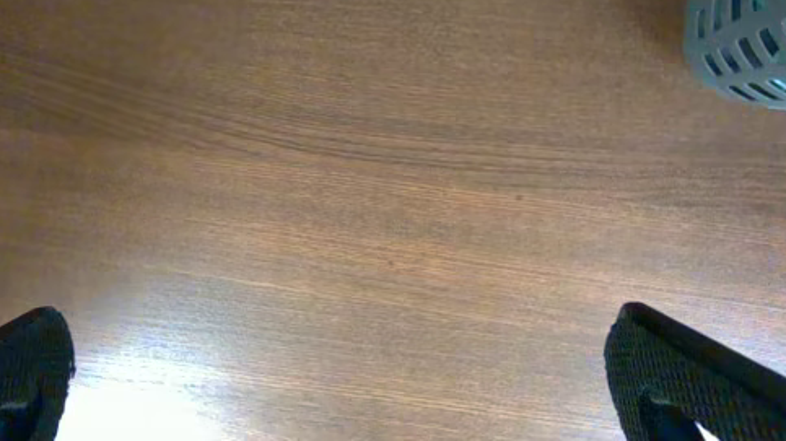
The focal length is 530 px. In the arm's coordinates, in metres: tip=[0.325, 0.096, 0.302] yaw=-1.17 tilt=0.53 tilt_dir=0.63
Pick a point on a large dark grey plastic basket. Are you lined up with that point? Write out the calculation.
Large dark grey plastic basket: pixel (780, 10)
Where the gripper would land: (407, 217)
Error right in the image: about 0.178 m
Error up in the image: about 0.108 m
Image right, in the arm's axes = (cos(yaw), sin(yaw)) = (cos(-1.17), sin(-1.17)) = (0.390, -0.921)
Image up, in the arm's axes = (-sin(yaw), cos(yaw)) = (0.921, 0.390)
Move = error right * image right + error up * image up = 0.178 * (0.390, -0.921) + 0.108 * (0.921, 0.390) = (0.169, -0.122) m
Target = tip + move = (0.325, 0.096) + (0.169, -0.122) = (0.494, -0.026) m
Length of the move = sqrt(0.169^2 + (-0.122)^2) = 0.208 m
Lined up (within 0.02 m)? 0.208 >= 0.02, so no
